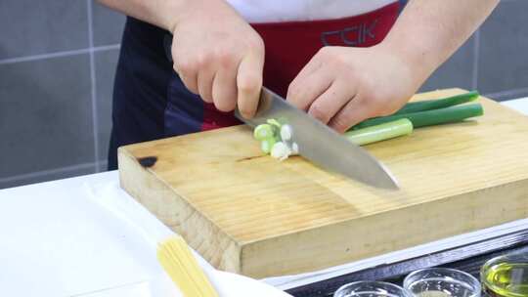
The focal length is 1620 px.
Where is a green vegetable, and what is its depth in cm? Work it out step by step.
Pixel: (429, 116)
Endpoints: (352, 128), (482, 110)
Span in pixels = √((482 − 352)² + (128 − 110)²) = 131 px
Actual span ≈ 16.0 cm
Distance from the camera = focal length × actual span ÷ span in pixels = 1620 × 16.0 ÷ 131 = 197.9 cm
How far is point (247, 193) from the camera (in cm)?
178.7
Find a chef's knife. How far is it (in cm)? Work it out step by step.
Pixel: (316, 140)
Endpoints: (163, 44), (396, 189)
Span in pixels = √((396 − 163)² + (189 − 44)²) = 274 px
Actual span ≈ 30.5 cm
Distance from the camera = focal length × actual span ÷ span in pixels = 1620 × 30.5 ÷ 274 = 180.3 cm
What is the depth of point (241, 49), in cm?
188.0
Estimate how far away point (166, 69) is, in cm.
211.9
